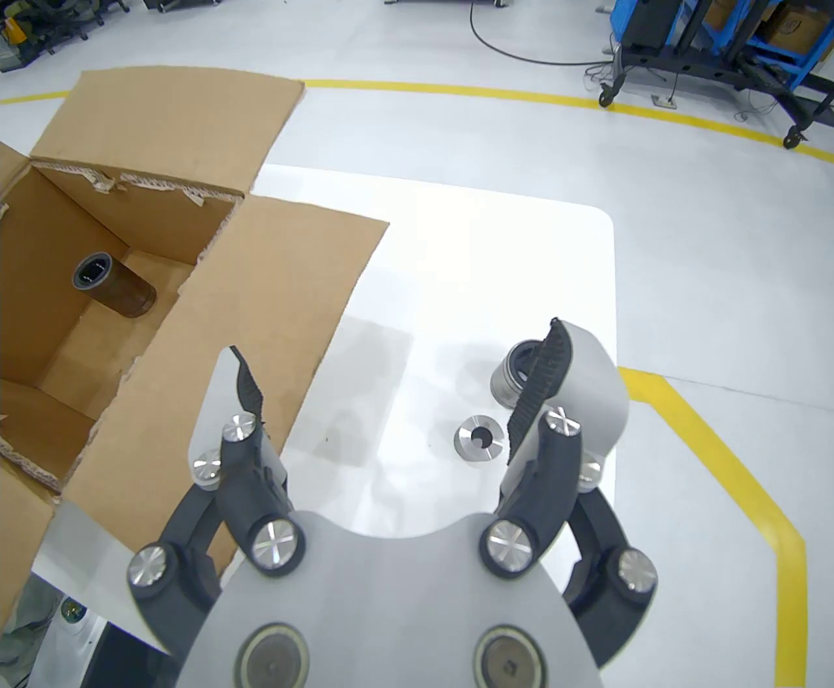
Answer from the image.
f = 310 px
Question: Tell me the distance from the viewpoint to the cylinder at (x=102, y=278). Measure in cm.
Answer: Its depth is about 32.1 centimeters.

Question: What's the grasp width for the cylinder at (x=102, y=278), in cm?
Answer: 5.1 centimeters

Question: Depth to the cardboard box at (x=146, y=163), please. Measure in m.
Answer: That's 0.256 meters.

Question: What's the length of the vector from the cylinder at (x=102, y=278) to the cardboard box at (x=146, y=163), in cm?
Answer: About 15.2 centimeters apart.

